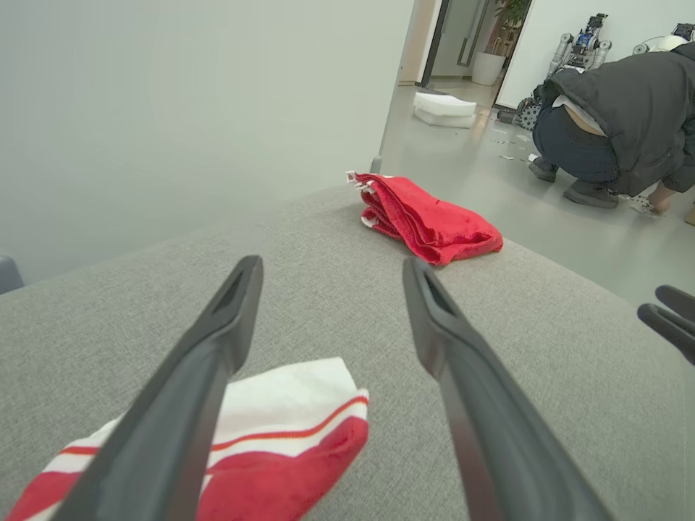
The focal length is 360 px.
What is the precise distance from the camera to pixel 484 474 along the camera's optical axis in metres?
0.059

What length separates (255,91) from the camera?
65.8 centimetres

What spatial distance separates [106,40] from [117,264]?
34.6 cm

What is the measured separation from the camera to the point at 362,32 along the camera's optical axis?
80.0cm

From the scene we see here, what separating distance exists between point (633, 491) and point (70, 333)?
406 mm

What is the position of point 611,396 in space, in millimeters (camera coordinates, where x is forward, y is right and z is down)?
(310, 223, 115)

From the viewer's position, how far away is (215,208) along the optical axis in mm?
719

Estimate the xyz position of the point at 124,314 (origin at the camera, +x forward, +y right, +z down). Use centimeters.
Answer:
(26.1, -17.3, 4.2)

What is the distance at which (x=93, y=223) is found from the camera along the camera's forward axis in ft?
1.776

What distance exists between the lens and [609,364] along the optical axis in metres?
0.344

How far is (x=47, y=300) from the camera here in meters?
0.261

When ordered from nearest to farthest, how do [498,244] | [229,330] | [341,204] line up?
[229,330] → [498,244] → [341,204]

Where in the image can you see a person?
[633,123]

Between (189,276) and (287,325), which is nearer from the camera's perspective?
(287,325)

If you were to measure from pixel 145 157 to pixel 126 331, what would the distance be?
0.419 m

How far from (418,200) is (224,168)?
0.439 m

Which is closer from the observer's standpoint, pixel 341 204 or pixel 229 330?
pixel 229 330

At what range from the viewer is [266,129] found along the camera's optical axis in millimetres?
720
